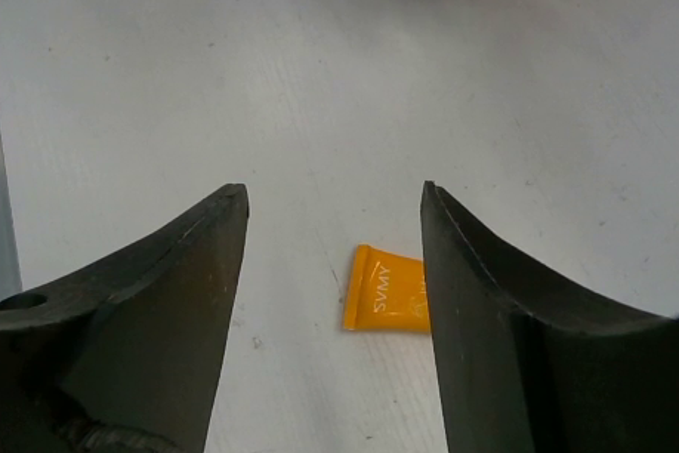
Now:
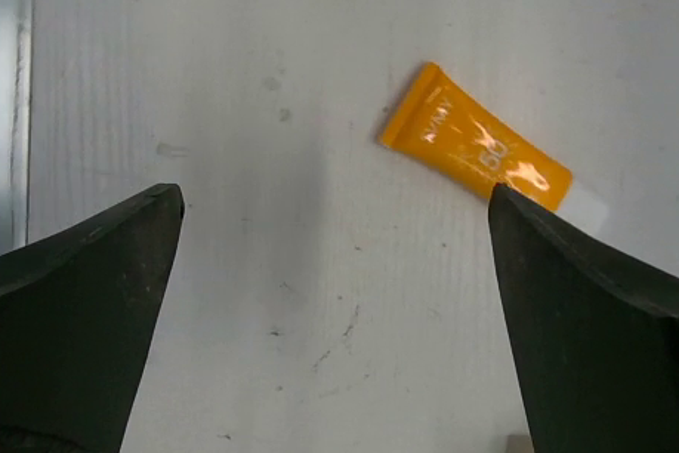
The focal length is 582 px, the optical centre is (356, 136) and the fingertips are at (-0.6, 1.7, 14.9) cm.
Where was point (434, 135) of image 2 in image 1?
[384, 302]
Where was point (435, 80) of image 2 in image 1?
[369, 257]
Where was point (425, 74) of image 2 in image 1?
[359, 256]
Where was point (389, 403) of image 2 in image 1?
out of view
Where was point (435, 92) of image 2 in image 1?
[375, 267]
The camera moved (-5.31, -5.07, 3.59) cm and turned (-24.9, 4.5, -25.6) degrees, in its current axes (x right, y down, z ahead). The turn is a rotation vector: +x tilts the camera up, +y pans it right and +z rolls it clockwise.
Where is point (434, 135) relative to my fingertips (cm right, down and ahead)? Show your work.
Same point in image 1: (384, 302)
Lens distortion: small
With the camera's turn undone = (384, 302) rotated by (24.9, -4.5, 25.6) degrees = (322, 38)
Disparity in x = 322 − 434 = -112 px
Pixels from centre = 322 − 356 = -34 px
Depth = (focal length × move right − pixels from centre × move ahead) / disparity = (582 × (-5.31) − (-34) × 3.59) / (-112) = (-3090.42 − (-122.06)) / (-112) = -2968.36 / (-112) = 26.5 cm
Right of the camera = (x − centre x) × depth / focal length = (434 − 356) × 26.5 / 582 = 3.6 cm
Down from the camera = (y − centre y) × depth / focal length = (135 − 136) × 26.5 / 582 = 0.0 cm
From the fingertips = (right, down, depth) − fingertips = (3.6, 0.0, 26.5) − (-0.6, 1.7, 14.9) = (4.2, -1.7, 11.6) cm
Between the fingers? no
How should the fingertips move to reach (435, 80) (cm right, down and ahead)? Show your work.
Same point in image 1: (369, 257)
Lens distortion: small
With the camera's turn undone = (369, 257) rotated by (24.9, -4.5, 25.6) degrees = (327, -8)
Disparity in x = 327 − 435 = -108 px
Pixels from centre = 327 − 356 = -29 px
Depth = (focal length × move right − pixels from centre × move ahead) / disparity = (582 × (-5.31) − (-29) × 3.59) / (-108) = (-3090.42 − (-104.11)) / (-108) = -2986.31 / (-108) = 27.7 cm
Right of the camera = (x − centre x) × depth / focal length = (435 − 356) × 27.7 / 582 = 3.8 cm
Down from the camera = (y − centre y) × depth / focal length = (80 − 136) × 27.7 / 582 = -2.7 cm
From the fingertips = (right, down, depth) − fingertips = (3.8, -2.7, 27.7) − (-0.6, 1.7, 14.9) = (4.4, -4.4, 12.8) cm
Between the fingers? no
